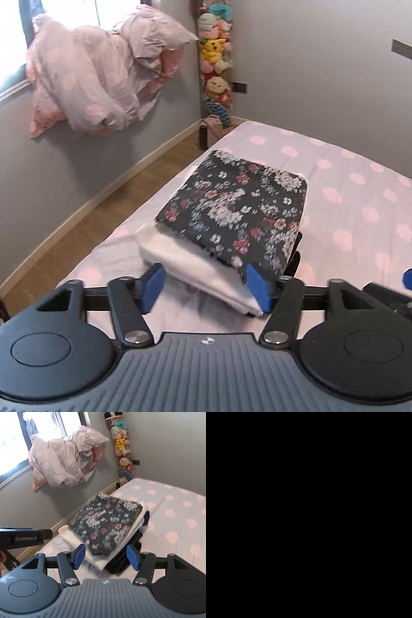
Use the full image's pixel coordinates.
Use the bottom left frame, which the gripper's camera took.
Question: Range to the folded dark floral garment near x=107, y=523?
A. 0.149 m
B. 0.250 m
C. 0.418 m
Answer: C

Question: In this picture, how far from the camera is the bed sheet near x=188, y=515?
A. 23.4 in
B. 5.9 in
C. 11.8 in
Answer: A

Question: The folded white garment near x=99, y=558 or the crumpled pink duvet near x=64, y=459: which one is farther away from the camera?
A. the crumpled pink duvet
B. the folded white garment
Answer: A

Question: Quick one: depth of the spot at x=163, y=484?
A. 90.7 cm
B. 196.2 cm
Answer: A

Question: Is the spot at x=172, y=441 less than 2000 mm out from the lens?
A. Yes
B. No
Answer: A

